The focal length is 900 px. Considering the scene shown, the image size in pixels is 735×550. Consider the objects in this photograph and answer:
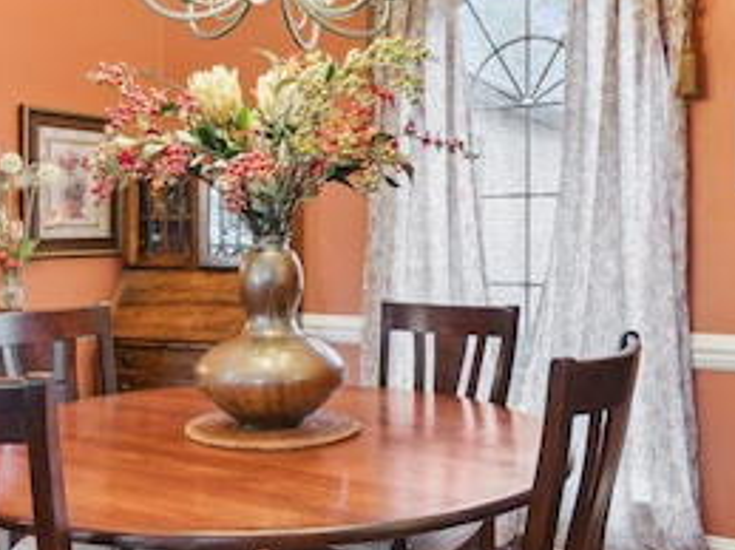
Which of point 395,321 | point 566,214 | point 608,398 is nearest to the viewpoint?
point 608,398

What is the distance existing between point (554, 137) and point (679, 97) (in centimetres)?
58

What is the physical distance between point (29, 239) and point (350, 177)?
7.10 ft

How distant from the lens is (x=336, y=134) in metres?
1.90

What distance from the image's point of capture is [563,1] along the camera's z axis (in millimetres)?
3560

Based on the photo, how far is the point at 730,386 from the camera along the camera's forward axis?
3203mm

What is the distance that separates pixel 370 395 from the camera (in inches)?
100

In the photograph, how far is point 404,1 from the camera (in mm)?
3708

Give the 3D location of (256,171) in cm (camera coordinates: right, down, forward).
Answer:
(-22, -21, 182)

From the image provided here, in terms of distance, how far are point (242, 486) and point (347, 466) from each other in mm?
227

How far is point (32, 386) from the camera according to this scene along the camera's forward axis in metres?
1.22

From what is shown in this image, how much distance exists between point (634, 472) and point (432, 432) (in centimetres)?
151

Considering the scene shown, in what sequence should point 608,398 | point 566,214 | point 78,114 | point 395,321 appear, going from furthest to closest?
point 78,114, point 566,214, point 395,321, point 608,398

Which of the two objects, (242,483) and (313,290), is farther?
(313,290)

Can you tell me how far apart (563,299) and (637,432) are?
0.55m

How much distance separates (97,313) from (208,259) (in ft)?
5.38

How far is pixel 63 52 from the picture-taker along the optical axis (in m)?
4.07

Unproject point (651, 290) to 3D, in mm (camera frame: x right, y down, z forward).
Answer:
(1019, 55, 3184)

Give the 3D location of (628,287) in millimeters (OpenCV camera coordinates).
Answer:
(953, 46, 3239)

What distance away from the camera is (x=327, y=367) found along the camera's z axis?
199 cm

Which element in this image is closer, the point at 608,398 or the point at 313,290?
the point at 608,398

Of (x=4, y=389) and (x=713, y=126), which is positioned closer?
(x=4, y=389)

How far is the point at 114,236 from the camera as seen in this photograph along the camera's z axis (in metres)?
4.37
